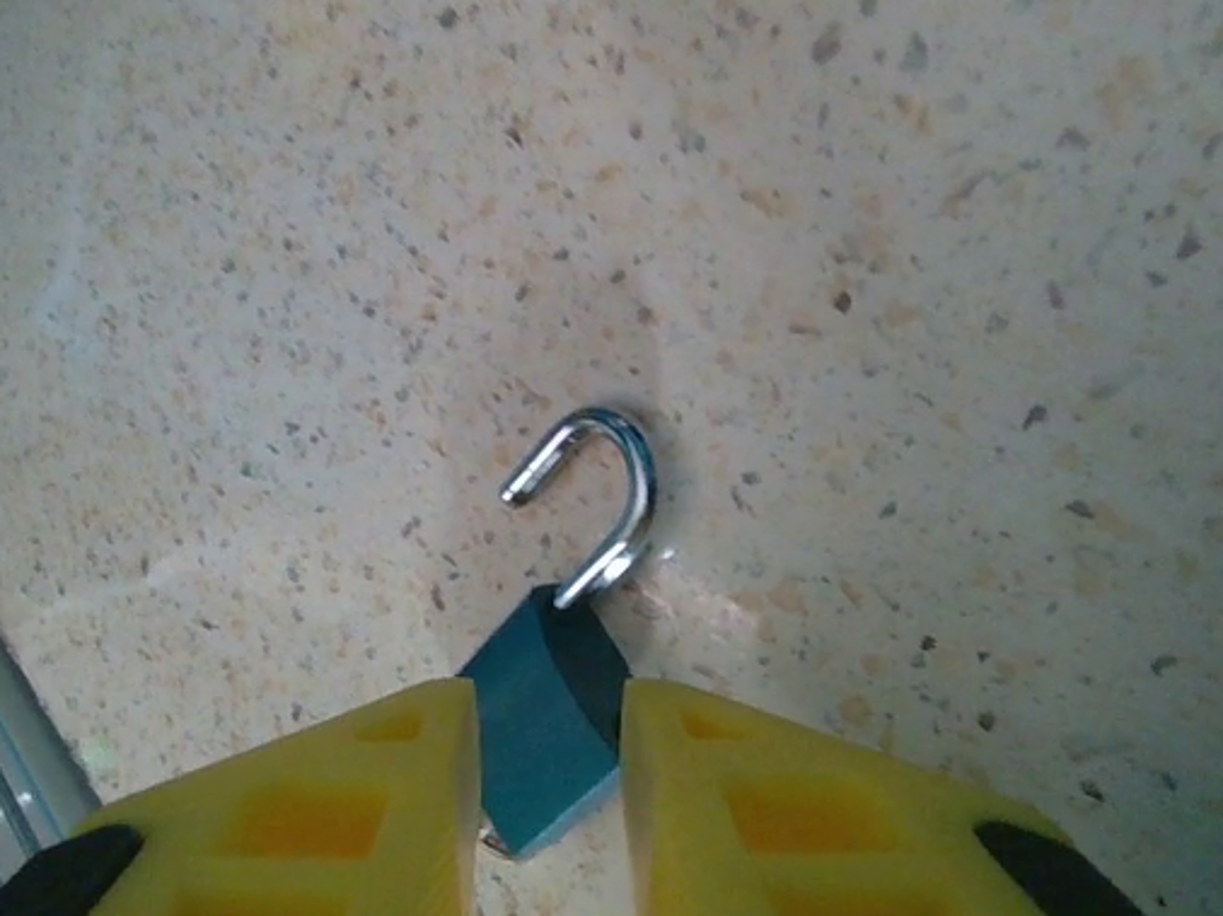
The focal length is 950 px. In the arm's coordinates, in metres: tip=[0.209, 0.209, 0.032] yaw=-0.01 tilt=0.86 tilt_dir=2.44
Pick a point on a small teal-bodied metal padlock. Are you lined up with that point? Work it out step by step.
Small teal-bodied metal padlock: at (549, 673)
Going straight down, the gripper lands at: (693, 673)
Gap right in the picture ≈ -0.013 m
Gap up in the picture ≈ 0.001 m
Picture right, in the arm's axes = (cos(yaw), sin(yaw)) = (cos(-0.01), sin(-0.01)) = (1.000, -0.010)
Picture up, in the arm's axes = (-sin(yaw), cos(yaw)) = (0.010, 1.000)
Move = gap right × picture right + gap up × picture up = -0.013 × (1.000, -0.010) + 0.001 × (0.010, 1.000) = (-0.013, 0.001) m
Goal = tip + move = (0.209, 0.209) + (-0.013, 0.001) = (0.196, 0.210) m
Distance to move = √((-0.013)² + 0.001²) = 0.013 m
Lined up (within 0.02 m)? 0.013 < 0.02, so yes
